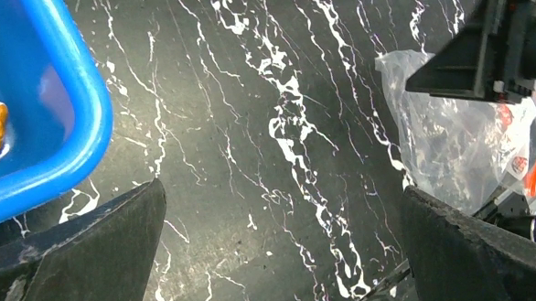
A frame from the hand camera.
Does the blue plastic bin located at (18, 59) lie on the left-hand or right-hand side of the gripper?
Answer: Left, that's it.
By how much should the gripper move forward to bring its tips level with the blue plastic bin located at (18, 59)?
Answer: 11.0 cm more.
